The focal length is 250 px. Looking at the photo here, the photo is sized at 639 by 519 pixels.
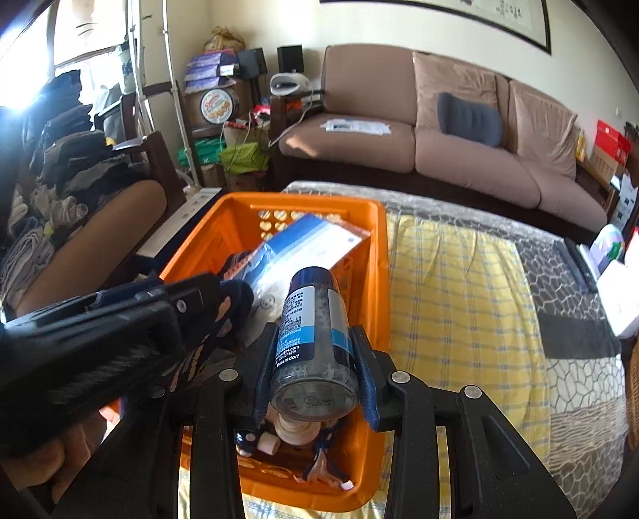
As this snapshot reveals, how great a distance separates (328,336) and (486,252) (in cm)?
43.6

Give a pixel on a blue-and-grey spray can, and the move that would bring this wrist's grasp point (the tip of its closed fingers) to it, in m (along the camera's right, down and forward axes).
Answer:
[315,319], offset (0.000, -0.013, -0.024)

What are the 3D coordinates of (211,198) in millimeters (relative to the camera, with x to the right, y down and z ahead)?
(-386, -252, 846)

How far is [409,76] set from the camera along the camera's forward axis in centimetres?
102.6

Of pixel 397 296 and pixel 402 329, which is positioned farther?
pixel 397 296

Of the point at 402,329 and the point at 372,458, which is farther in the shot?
the point at 402,329

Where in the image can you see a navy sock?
[224,315]

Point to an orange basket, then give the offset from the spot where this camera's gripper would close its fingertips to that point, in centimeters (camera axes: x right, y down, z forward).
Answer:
(303, 199), offset (-1.6, -12.8, 20.6)

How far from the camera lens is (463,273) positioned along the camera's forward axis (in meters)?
0.357

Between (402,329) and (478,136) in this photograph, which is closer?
(402,329)

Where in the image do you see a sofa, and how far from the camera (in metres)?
(439, 132), 1.001 metres

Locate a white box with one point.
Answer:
[623,295]

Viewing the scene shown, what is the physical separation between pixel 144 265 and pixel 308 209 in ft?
2.049

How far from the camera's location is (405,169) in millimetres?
915

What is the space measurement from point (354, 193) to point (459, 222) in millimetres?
250

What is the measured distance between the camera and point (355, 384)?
0.087 m

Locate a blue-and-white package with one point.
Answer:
[307, 248]

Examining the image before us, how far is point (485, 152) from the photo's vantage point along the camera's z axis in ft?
2.820

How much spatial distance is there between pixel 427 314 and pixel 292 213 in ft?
0.774

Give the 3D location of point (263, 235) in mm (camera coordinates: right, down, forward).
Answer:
(-78, -47, 379)

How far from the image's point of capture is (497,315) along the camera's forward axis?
29.1 cm

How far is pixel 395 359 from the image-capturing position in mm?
264

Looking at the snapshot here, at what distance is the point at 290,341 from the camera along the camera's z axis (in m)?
0.098
